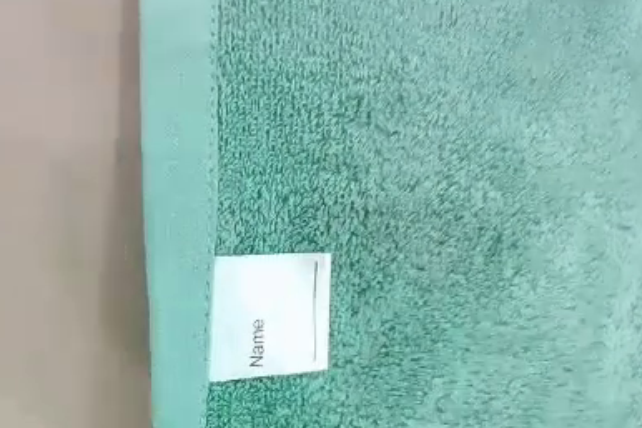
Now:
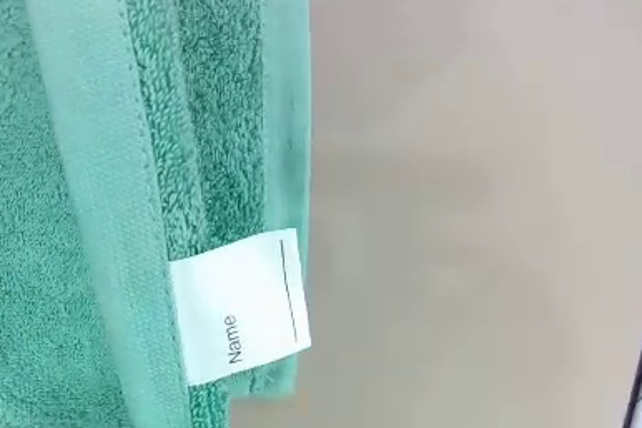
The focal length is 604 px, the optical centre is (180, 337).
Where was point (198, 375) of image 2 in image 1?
moved
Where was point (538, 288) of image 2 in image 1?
out of view
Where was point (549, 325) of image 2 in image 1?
out of view
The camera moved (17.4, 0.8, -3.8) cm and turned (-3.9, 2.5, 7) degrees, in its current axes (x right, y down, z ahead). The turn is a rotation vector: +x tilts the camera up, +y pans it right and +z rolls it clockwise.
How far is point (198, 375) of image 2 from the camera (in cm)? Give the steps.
In image 1: it moved, so can't triangulate
Estimated depth ≈ 14.2 cm
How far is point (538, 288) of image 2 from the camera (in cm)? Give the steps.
In image 1: out of view, so can't triangulate
Estimated depth ≈ 24.4 cm
